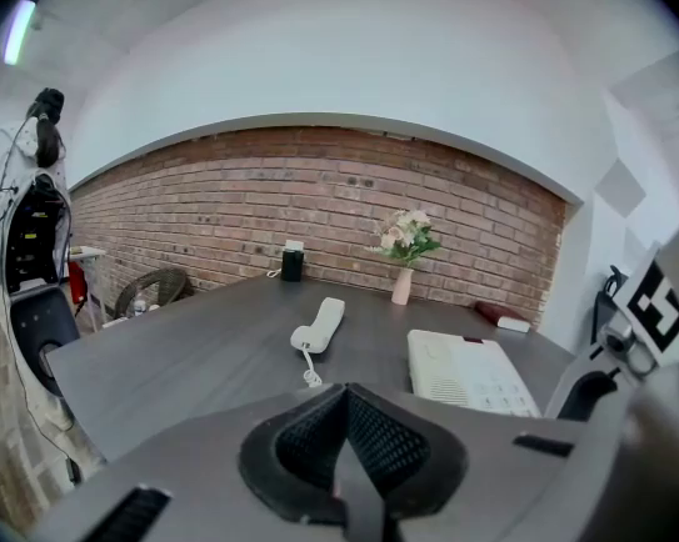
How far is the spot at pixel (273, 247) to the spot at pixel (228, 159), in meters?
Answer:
0.542 m.
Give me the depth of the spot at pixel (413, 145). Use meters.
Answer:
0.709 m.
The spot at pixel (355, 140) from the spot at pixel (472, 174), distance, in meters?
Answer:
0.529 m.
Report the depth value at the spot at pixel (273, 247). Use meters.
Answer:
0.849 m.
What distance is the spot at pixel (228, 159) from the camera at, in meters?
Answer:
0.825 m.
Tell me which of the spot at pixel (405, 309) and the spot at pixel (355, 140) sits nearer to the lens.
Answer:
The spot at pixel (405, 309).
